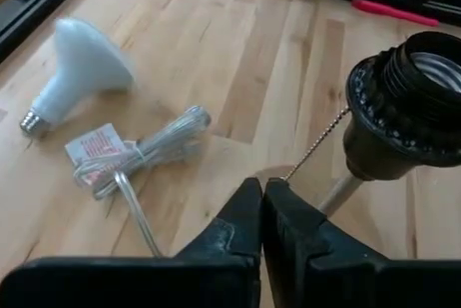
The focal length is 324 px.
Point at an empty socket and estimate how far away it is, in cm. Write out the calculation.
Location: (421, 90)
Opposite edges: (405, 41), (433, 166)
Size in the image = √((433 - 405)² + (166 - 41)²) = 128 px
Real size ≈ 4.6 cm
Depth = focal length · real size / size in the image = 324 · 4.6 / 128 = 11.6 cm
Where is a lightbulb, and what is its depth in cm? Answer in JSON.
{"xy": [77, 60], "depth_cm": 32.6}
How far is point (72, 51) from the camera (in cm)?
32.2
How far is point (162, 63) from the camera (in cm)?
41.4
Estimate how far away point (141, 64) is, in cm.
40.9
